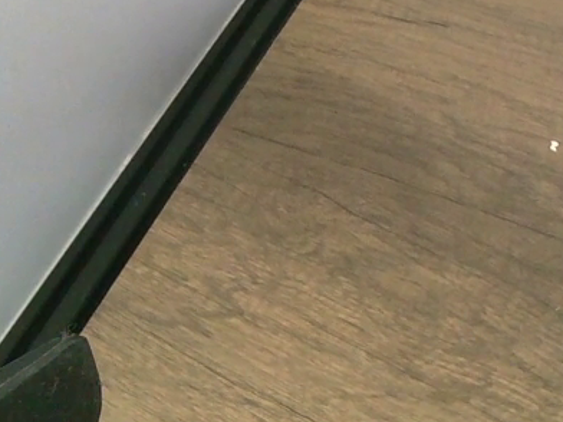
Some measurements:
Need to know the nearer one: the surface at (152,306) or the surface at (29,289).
The surface at (152,306) is nearer.
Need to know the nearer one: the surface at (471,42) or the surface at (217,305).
The surface at (217,305) is nearer.
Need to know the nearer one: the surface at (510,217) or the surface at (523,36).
The surface at (510,217) is nearer.
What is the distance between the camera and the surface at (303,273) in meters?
0.336 metres or so.
